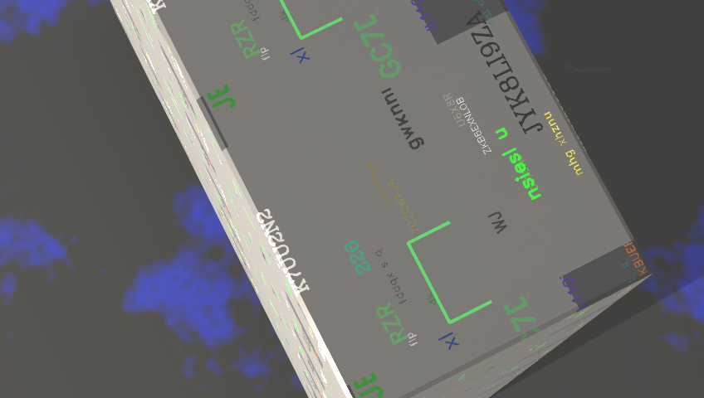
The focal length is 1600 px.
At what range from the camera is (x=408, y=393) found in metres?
0.254

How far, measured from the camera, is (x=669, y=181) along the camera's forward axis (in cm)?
58.2

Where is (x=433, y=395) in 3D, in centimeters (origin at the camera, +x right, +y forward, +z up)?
(1.5, 29.0, -3.6)

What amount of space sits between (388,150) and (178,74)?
4.6 centimetres

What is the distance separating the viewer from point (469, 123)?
26.2cm

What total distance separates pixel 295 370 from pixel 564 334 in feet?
0.807

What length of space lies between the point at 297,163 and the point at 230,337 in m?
0.315

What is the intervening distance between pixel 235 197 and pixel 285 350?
0.262 m

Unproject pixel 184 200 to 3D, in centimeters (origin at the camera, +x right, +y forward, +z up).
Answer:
(-6.0, 57.8, 0.0)

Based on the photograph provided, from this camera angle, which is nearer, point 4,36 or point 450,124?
point 450,124

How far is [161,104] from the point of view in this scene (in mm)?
582

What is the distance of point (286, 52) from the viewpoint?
264mm

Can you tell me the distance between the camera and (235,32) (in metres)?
0.265

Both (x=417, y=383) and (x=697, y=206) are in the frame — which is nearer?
(x=417, y=383)

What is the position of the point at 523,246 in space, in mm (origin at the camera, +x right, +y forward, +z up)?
(28, 258, -8)

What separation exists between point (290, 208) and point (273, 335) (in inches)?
12.37

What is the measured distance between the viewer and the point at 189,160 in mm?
579

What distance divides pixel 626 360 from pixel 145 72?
20.2cm

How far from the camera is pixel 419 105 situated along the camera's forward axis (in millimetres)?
263

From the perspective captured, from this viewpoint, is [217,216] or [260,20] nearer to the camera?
[260,20]

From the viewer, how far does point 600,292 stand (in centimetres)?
25.7
